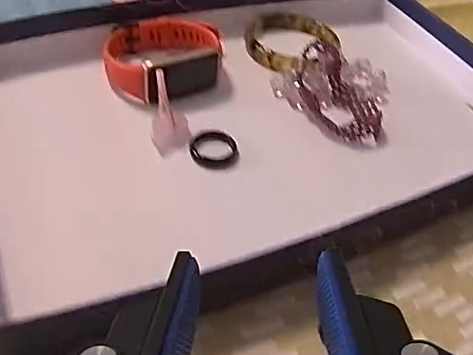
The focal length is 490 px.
What translation vector, in inches, points from the camera to the orange watch? Axes: x right, y down, z forward.
Answer:
-1.3, -1.4, 9.9
